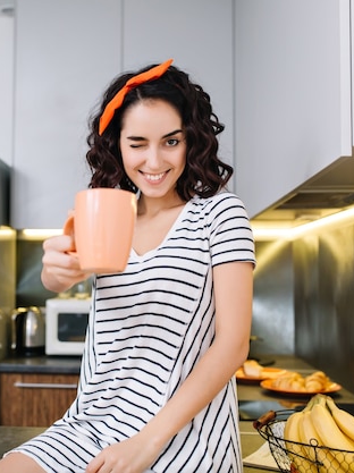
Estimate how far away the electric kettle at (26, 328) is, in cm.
309.8
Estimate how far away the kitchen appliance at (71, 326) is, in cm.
297.1
